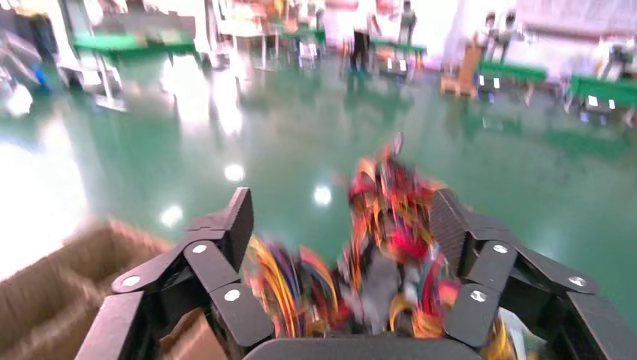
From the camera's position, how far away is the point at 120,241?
51.5 cm

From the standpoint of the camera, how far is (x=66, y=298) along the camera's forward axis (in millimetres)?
449

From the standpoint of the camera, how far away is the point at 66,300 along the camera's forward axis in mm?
449
